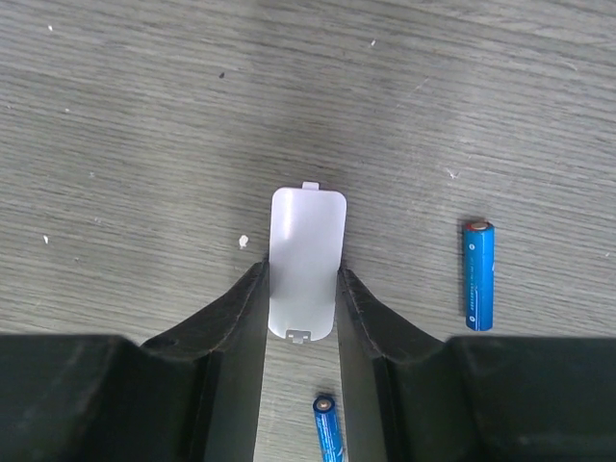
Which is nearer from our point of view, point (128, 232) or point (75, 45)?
point (75, 45)

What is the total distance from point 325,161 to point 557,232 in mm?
91

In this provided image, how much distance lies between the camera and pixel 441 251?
0.14 meters

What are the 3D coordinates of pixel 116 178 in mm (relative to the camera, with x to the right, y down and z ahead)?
(-72, -19, 140)

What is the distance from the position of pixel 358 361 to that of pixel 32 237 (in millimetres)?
144

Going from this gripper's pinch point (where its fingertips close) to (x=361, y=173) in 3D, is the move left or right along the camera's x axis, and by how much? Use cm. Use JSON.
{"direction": "right", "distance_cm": 2.1}

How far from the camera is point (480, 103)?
12.6 cm

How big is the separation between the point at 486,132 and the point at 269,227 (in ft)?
0.28

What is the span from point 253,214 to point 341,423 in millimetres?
109

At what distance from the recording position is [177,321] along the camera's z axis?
0.16m

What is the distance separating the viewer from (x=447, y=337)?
15.8 cm

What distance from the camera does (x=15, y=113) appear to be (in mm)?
133

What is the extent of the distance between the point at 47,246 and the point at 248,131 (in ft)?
0.32

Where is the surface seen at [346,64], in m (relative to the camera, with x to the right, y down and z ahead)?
(0.012, -0.055, 0.123)

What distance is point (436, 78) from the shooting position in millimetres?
124

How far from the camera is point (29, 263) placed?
15.4cm

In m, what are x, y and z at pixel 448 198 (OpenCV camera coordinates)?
(0.051, -0.012, 0.138)

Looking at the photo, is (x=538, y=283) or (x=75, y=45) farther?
(x=538, y=283)

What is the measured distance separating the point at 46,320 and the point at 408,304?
156 millimetres

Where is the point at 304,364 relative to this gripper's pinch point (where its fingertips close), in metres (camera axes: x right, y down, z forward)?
(0.001, 0.041, 0.016)

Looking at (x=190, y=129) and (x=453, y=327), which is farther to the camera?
(x=453, y=327)

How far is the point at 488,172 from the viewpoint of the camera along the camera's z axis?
134 millimetres

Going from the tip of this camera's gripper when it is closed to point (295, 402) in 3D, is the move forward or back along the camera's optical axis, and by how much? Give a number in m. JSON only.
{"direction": "forward", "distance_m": 0.024}

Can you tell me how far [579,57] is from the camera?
0.394 feet

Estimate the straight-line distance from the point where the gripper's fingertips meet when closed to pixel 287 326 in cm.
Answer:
2.2
